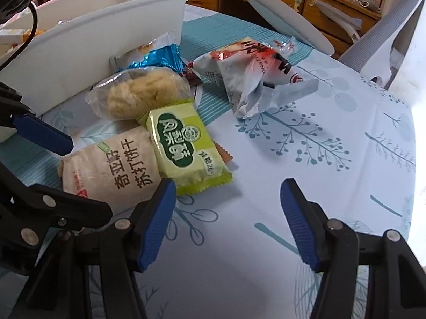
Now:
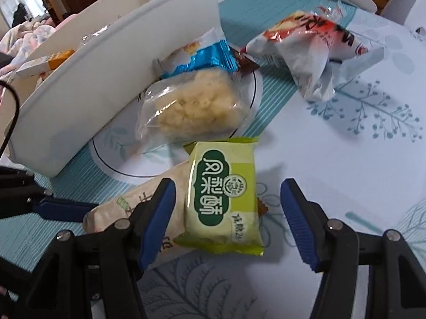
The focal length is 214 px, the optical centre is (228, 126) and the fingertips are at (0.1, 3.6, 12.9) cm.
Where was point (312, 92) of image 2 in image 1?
[239, 108]
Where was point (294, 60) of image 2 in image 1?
[230, 79]
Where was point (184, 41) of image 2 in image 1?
[140, 42]
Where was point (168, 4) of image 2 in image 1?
[140, 9]
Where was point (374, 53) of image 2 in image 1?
[308, 83]
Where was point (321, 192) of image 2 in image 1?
[236, 200]
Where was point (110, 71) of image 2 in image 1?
[72, 56]
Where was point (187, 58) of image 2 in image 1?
[140, 57]
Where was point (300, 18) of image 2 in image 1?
[246, 43]
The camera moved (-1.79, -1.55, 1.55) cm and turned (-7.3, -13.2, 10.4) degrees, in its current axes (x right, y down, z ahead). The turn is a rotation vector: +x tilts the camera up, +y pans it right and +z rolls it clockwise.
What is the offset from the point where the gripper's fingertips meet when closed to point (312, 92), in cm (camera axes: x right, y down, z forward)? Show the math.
In image 1: (239, 108)
Lens distortion: too large to triangulate
Depth ≈ 14.4 cm
Right of the camera ≈ 6.1 cm
Down from the camera ≈ -2.4 cm
Offset = (right, down, depth) − fingertips = (6.1, -2.4, 14.4) − (0.1, 3.6, 12.9) = (6.0, -6.0, 1.5) cm
Between the fingers? no
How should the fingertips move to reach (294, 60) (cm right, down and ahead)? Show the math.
In image 1: (230, 79)
Lens distortion: too large to triangulate
Depth ≈ 15.4 cm
Right of the camera ≈ 5.1 cm
Down from the camera ≈ -5.1 cm
Offset = (right, down, depth) − fingertips = (5.1, -5.1, 15.4) − (0.1, 3.6, 12.9) = (5.0, -8.7, 2.5) cm
Between the fingers? no
